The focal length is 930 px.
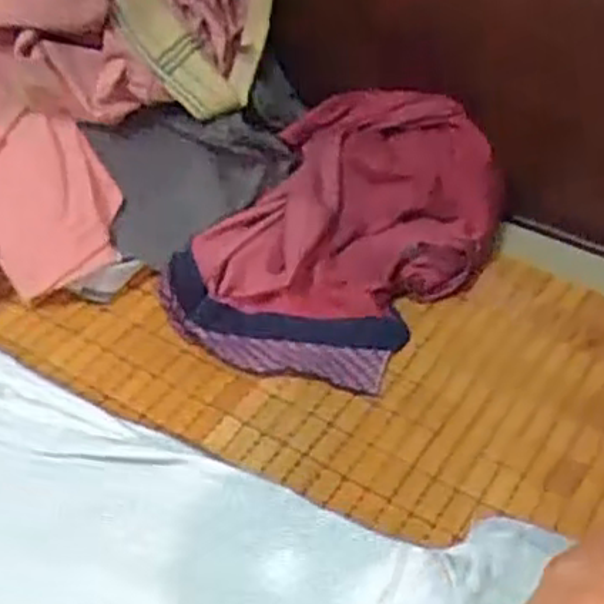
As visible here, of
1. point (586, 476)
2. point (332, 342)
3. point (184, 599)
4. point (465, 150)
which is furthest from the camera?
point (465, 150)

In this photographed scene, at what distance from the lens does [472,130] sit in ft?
2.563

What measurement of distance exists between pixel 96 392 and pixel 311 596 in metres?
0.226

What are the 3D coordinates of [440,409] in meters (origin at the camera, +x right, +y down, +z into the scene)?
(0.099, 0.077, 0.666)

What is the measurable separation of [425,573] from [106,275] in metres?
0.348

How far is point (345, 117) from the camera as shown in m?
0.794

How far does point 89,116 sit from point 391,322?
0.281m

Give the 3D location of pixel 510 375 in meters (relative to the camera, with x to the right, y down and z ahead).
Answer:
(0.155, 0.054, 0.691)

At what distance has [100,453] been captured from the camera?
623 mm

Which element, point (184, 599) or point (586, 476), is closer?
point (184, 599)

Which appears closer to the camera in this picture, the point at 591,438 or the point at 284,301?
the point at 591,438

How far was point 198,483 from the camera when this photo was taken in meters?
0.597

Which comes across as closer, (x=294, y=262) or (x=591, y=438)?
(x=591, y=438)

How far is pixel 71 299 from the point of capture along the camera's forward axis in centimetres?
73.6

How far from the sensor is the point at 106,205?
28.72 inches

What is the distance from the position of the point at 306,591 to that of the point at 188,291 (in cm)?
26.2

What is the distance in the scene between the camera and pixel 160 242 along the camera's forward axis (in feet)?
2.482

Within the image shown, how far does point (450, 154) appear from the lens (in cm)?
79.8

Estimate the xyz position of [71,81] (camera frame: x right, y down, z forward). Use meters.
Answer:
(-0.172, -0.164, 0.698)

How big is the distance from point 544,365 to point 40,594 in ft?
1.269

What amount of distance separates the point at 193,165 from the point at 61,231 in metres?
0.119

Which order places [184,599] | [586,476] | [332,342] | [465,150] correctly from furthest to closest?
[465,150], [332,342], [586,476], [184,599]

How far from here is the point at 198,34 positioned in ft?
2.509
